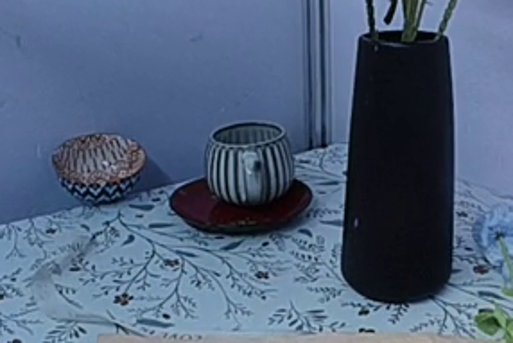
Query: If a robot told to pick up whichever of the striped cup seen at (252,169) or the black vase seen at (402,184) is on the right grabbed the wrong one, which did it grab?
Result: The striped cup.
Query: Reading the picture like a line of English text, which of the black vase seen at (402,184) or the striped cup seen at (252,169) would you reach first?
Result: The striped cup.
